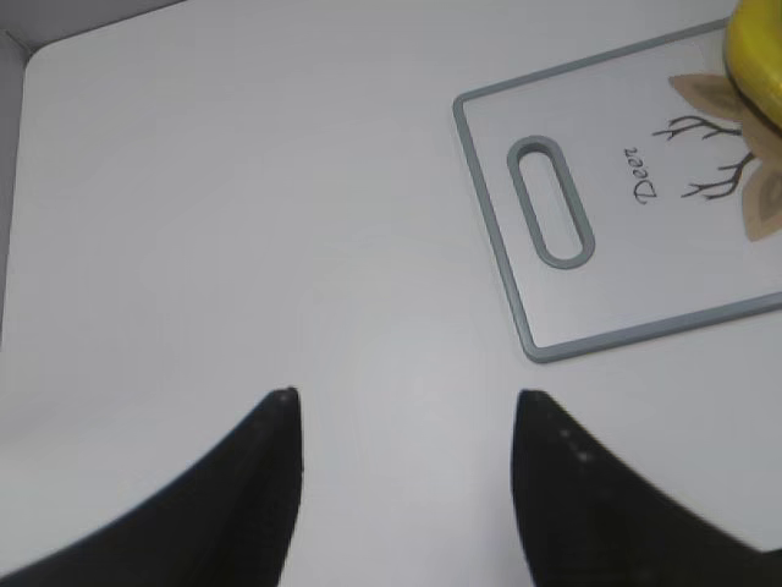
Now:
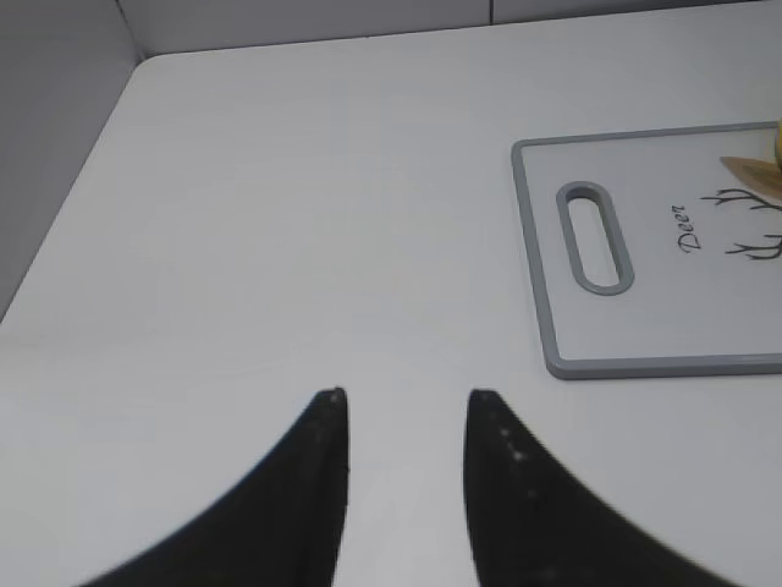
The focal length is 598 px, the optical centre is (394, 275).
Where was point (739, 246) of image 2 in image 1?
[694, 186]
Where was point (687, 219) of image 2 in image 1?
[640, 163]
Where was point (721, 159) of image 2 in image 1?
[669, 80]
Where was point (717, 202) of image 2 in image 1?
[669, 136]
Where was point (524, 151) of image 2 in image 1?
[467, 107]
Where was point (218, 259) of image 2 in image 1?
[185, 295]
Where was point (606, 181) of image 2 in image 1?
[555, 133]
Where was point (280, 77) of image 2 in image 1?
[187, 49]
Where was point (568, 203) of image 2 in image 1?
[520, 163]
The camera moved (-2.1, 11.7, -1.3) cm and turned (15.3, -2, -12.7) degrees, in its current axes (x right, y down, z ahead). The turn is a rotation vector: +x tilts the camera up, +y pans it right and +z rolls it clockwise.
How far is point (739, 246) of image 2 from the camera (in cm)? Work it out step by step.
Same point in image 1: (694, 186)
Lens distortion: small
Without the rotation = (694, 186) rotated by (-15.3, 2, 12.7) degrees = (719, 418)
Parallax in y = 418 - 246 = 172 px
Pixels from centre = 418 - 275 = 143 px
Depth = (focal length × move down - pixels from centre × move ahead) / parallax = (598 × 11.7 - 143 × (-1.3)) / 172 = (6996.6 - (-185.9)) / 172 = 7182.5 / 172 = 41.8 cm
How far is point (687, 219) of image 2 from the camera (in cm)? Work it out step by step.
Same point in image 1: (640, 163)
Lens distortion: small
Without the rotation = (640, 163) rotated by (-15.3, 2, 12.7) degrees = (665, 382)
Parallax in y = 382 - 219 = 163 px
Pixels from centre = 382 - 275 = 107 px
Depth = (focal length × move down - pixels from centre × move ahead) / parallax = (598 × 11.7 - 107 × (-1.3)) / 163 = (6996.6 - (-139.1)) / 163 = 7135.7 / 163 = 43.8 cm
